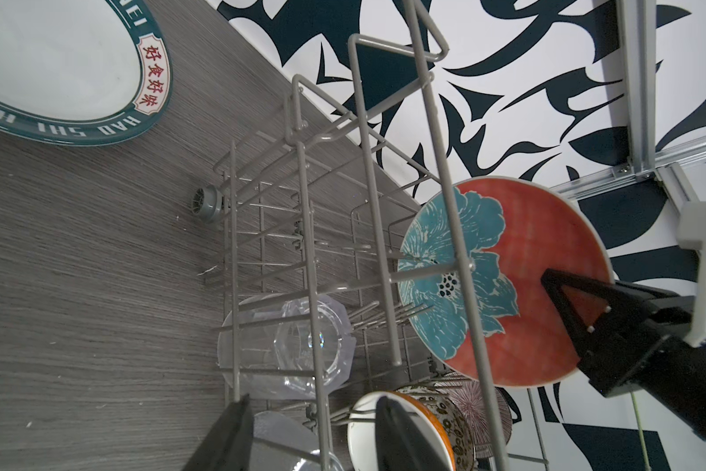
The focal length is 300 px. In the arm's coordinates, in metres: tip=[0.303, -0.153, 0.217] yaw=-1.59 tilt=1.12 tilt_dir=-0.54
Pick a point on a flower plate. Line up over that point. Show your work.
Flower plate: pixel (533, 235)
Going straight down, the gripper lands at: (309, 419)
Offset right in the image ≈ 0.295 m
Offset up in the image ≈ 0.153 m
Image right, in the arm's axes = (cos(yaw), sin(yaw)) = (cos(-1.59), sin(-1.59)) = (-0.019, -1.000)
Image up, in the arm's axes = (-sin(yaw), cos(yaw)) = (1.000, -0.019)
Move = offset right × image right + offset up × image up = 0.295 × (-0.019, -1.000) + 0.153 × (1.000, -0.019) = (0.147, -0.298) m
New position = tip + move = (0.303, -0.153) + (0.147, -0.298) = (0.450, -0.451) m
Length of the move = √(0.147² + (-0.298)²) = 0.332 m
Lined up already (within 0.02 m)? 0.332 ≥ 0.02, so no
